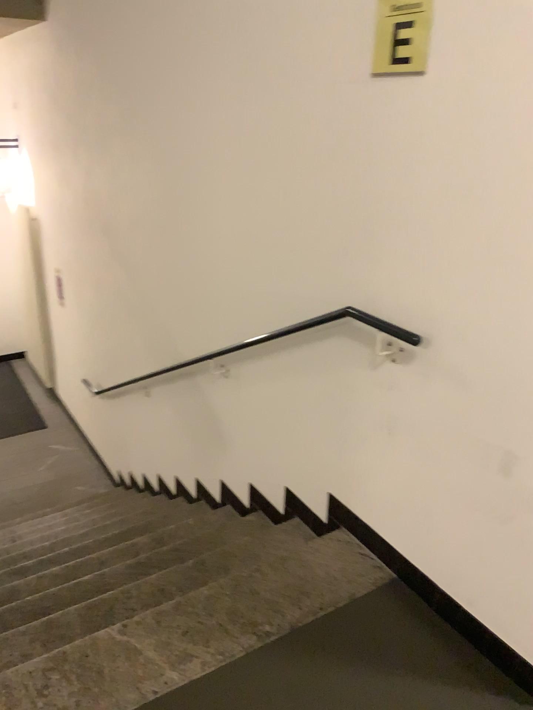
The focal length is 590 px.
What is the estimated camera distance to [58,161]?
4.50 meters

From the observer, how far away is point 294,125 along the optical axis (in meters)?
2.13

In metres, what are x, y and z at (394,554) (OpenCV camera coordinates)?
(0.45, 0.72, 2.05)

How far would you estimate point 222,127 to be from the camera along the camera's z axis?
258 centimetres

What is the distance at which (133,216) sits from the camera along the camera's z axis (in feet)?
12.1

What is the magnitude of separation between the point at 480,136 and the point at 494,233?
0.24 metres

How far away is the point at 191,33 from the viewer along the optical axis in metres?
2.56

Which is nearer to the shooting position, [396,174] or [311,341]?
[396,174]

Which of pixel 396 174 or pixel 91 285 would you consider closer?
pixel 396 174

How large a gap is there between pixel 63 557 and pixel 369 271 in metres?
2.06

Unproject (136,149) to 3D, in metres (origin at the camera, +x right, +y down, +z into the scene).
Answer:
(-0.77, -1.17, 3.51)

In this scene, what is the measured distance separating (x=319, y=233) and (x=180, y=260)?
1.24 m

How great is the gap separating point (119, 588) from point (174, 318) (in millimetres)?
1590

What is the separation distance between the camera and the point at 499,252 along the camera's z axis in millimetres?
1479

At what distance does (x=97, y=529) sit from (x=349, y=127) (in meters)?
2.56

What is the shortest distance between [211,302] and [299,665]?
1737 millimetres

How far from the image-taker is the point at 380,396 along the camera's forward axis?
1.97m

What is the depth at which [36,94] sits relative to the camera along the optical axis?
15.2ft

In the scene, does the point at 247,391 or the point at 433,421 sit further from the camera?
the point at 247,391

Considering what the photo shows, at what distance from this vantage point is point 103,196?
386cm

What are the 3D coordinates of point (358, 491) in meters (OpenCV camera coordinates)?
(0.34, 0.53, 2.17)

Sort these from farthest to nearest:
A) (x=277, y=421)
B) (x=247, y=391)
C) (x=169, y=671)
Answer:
1. (x=247, y=391)
2. (x=277, y=421)
3. (x=169, y=671)

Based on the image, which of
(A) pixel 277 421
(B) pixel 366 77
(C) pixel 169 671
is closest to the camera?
(C) pixel 169 671
